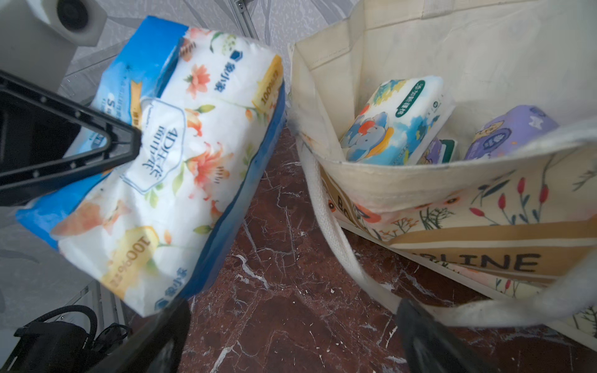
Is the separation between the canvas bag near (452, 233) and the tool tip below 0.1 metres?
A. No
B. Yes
A. No
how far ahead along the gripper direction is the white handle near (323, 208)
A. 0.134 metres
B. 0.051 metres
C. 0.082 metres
C. 0.082 metres
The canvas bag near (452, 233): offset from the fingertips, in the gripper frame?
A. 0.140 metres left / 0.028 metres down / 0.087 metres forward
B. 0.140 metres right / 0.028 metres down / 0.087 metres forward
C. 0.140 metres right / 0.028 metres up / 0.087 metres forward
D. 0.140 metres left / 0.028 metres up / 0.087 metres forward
B. 0.140 metres right / 0.028 metres down / 0.087 metres forward
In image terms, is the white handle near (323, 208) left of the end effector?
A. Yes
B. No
B. No
